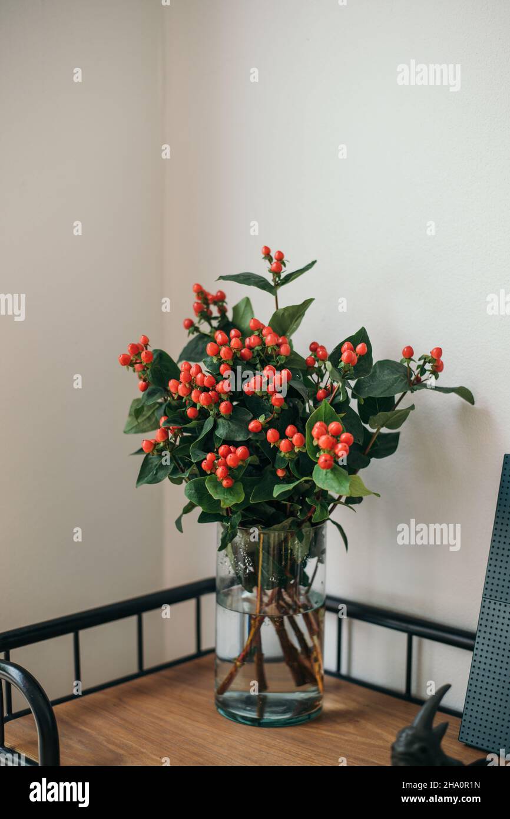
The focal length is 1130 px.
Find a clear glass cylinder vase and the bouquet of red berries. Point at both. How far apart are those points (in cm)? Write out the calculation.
Clear glass cylinder vase: pixel (270, 626), depth ≈ 139.1 cm
Bouquet of red berries: pixel (268, 411), depth ≈ 132.2 cm
Gap across the image ≈ 26.5 cm
Depth gap = 139.1 - 132.2 = 6.9 cm
Straight-line distance = √(gap across the image² + depth gap²) = √(26.5² + 6.9²) = 27.4 cm
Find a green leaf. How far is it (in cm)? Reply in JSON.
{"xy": [450, 389], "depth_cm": 134.7}
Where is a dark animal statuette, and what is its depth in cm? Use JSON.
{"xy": [425, 739], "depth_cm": 109.6}
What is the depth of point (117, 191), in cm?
167.6
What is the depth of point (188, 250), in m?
1.747
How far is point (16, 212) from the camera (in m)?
1.525
